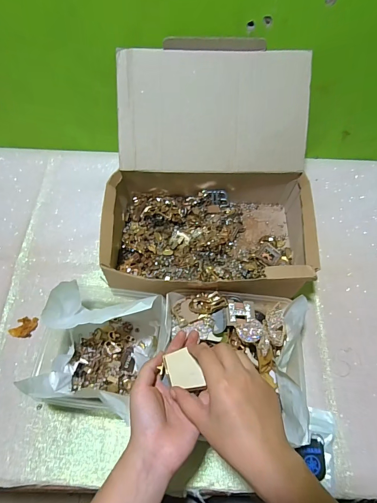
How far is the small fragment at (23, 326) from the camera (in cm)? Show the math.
Edge pixels: (34, 317), (15, 337)
Real span ≈ 4.5 cm
Span in the image = √((34 - 15)² + (337 - 317)²) = 28 px
Focal length ≈ 320 px
Distance from the camera = focal length · real span / span in the image = 320 · 4.5 / 28 = 51.4 cm
